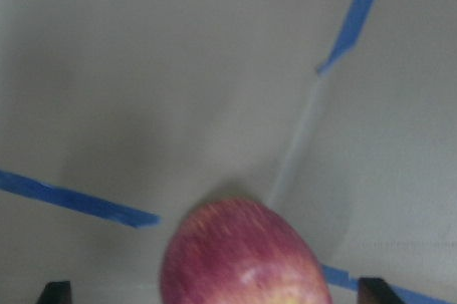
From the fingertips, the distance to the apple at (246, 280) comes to 0.04 meters.
